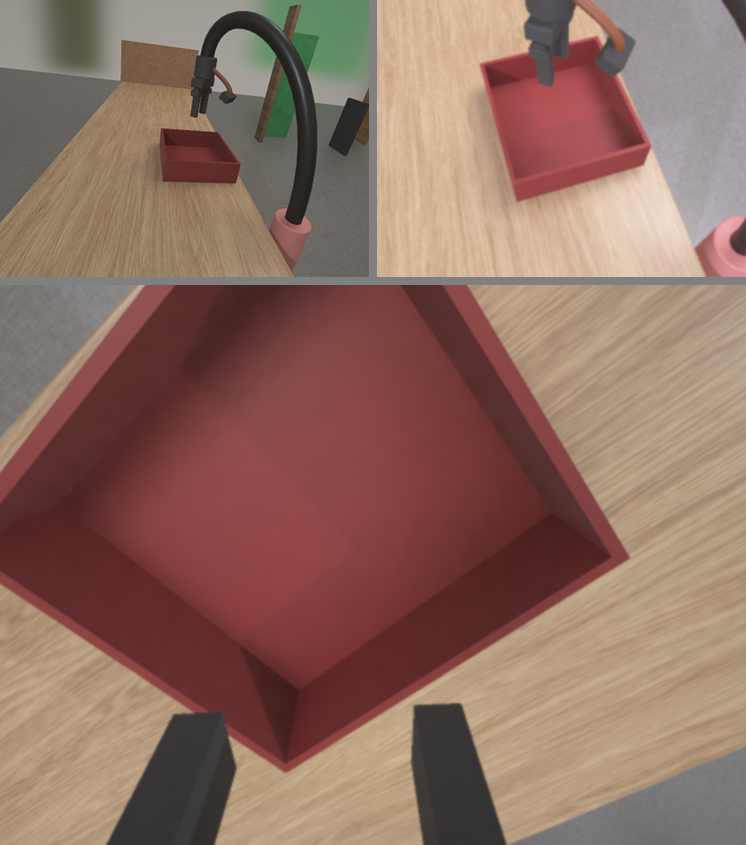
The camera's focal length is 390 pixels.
Q1. What's the camera's distance to the bin at [294, 488] in inches?
A1. The bin at [294, 488] lies at roughly 10.2 inches from the camera.

Q2. Looking at this photo, what's the depth of the spot at pixel [384, 665] in inches?
A2. Seen from the camera, the spot at pixel [384, 665] lies at a depth of 11.1 inches.

Q3. Need depth of the spot at pixel [217, 519] from the camera. Answer in inches.
A3. Looking through the camera, the spot at pixel [217, 519] is about 10.5 inches away.

Q4. Distance between the bin at [294, 488] and the spot at pixel [570, 714] please
Answer in inches.
A4. As the crow flies, the bin at [294, 488] to the spot at pixel [570, 714] is 13.0 inches.

Q5. From the camera, how far is the spot at pixel [13, 775] in inches?
A5. The range from the camera to the spot at pixel [13, 775] is 15.0 inches.

Q6. i need the depth for the spot at pixel [428, 361]
Answer in inches.
A6. Judging by eye, the spot at pixel [428, 361] is 9.0 inches from the camera.

Q7. depth of the spot at pixel [75, 843] relative to the spot at pixel [570, 714], how much more
Answer in inches.
A7. How much farther the spot at pixel [75, 843] is than the spot at pixel [570, 714] from the camera: 2.5 inches.

Q8. Can you estimate how far the spot at pixel [217, 519] is from the spot at pixel [501, 319] in inches?
A8. From the spot at pixel [501, 319] to the spot at pixel [217, 519] it is 8.5 inches.

